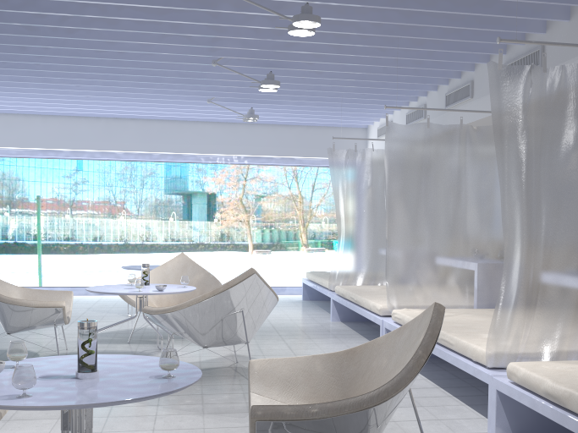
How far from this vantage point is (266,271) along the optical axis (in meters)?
12.6

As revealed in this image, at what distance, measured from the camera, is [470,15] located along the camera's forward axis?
5.32 metres

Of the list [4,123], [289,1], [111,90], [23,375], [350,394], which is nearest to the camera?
[23,375]

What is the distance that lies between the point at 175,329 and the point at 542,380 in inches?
103

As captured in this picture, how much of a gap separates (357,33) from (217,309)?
7.49ft

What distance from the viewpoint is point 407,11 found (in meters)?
5.26

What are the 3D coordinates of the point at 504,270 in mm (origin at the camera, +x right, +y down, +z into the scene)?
(1101, 273, 3759)

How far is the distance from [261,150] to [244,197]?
1.88 m

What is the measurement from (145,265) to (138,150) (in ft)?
16.4

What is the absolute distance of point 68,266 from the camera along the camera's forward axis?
39.9 ft

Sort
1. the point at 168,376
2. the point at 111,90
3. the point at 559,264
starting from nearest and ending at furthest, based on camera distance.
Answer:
the point at 168,376, the point at 559,264, the point at 111,90

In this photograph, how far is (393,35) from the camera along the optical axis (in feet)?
18.4

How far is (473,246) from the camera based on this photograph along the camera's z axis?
235 inches

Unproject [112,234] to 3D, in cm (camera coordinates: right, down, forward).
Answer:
(-281, 30, 1226)

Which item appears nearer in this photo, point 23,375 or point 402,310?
point 23,375

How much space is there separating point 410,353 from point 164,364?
89 cm

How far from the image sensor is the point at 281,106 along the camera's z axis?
9379 millimetres

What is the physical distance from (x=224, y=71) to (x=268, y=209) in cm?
552

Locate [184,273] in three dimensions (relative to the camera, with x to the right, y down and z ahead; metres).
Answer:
(-0.97, 0.54, 7.06)

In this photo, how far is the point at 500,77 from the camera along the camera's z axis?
3693 millimetres

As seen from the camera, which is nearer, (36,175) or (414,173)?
(414,173)

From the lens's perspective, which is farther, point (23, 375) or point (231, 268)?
point (231, 268)

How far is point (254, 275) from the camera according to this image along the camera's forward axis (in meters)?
4.87
